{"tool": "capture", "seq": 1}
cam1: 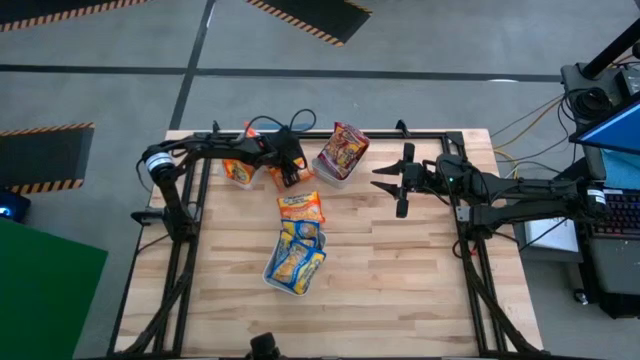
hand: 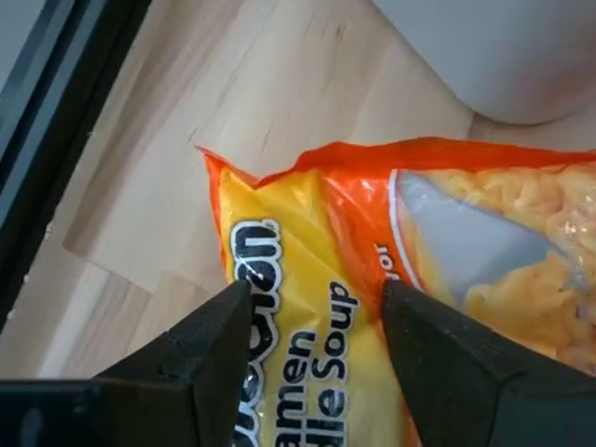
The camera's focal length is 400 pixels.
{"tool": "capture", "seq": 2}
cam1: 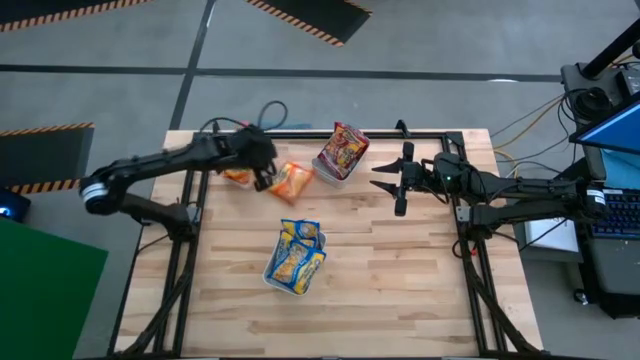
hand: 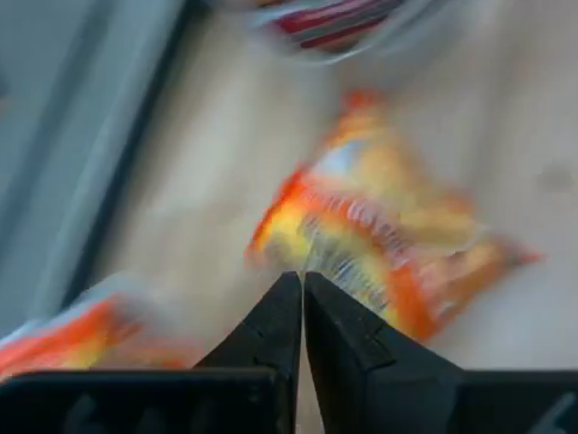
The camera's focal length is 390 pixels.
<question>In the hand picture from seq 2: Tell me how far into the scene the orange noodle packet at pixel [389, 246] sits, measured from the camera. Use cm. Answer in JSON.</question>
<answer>{"estimate_cm": 22.3}</answer>
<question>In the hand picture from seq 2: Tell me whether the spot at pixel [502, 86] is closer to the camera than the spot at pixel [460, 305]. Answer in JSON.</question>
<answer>{"estimate": false}</answer>
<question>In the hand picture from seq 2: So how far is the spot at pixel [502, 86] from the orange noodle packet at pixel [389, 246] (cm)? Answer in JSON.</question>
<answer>{"estimate_cm": 13.5}</answer>
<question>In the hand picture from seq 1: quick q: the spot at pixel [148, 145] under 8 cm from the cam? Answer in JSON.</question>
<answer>{"estimate": false}</answer>
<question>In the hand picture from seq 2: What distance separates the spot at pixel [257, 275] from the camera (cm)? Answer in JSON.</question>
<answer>{"estimate_cm": 26.2}</answer>
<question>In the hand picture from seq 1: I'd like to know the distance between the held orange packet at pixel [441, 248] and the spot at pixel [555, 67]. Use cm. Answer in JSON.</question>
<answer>{"estimate_cm": 4.8}</answer>
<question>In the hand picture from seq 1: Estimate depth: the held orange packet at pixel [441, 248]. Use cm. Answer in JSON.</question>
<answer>{"estimate_cm": 10.4}</answer>
